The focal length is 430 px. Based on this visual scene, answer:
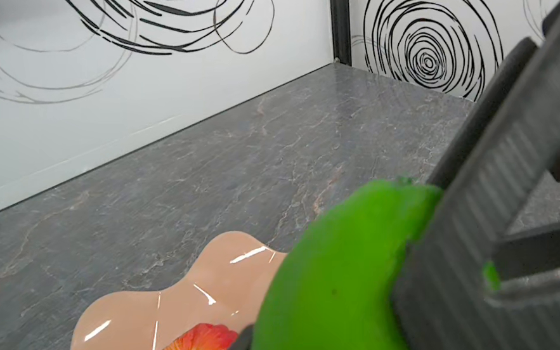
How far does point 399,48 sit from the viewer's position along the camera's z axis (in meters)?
0.797

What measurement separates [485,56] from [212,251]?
0.544 m

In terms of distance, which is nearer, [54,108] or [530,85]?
[530,85]

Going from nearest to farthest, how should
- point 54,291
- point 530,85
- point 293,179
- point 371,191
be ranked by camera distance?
point 530,85
point 371,191
point 54,291
point 293,179

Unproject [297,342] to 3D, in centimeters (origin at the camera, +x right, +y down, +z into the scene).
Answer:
(0.4, 2.6, 7.9)

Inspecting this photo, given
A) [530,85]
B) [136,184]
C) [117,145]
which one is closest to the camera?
[530,85]

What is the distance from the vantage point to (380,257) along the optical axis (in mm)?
77

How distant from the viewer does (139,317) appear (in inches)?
14.22

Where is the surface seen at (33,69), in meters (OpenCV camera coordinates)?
(-0.299, -0.131, 0.608)

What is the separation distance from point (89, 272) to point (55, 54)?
0.286m

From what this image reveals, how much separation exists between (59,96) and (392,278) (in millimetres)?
646

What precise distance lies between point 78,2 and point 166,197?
27.2cm

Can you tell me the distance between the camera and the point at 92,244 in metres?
0.520

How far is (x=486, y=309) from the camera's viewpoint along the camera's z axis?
64 mm

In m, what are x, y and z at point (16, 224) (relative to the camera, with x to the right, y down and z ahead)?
(-0.281, 0.043, 0.571)

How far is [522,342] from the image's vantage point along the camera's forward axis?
62 mm

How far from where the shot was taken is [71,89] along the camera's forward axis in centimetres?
63.9

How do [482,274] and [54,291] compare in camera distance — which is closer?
[482,274]

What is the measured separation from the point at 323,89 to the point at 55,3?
0.398 m

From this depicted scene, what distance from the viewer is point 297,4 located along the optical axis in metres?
0.804

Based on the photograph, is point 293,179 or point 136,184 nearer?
point 293,179

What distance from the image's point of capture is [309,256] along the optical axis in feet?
0.279

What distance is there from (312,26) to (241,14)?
0.167 meters
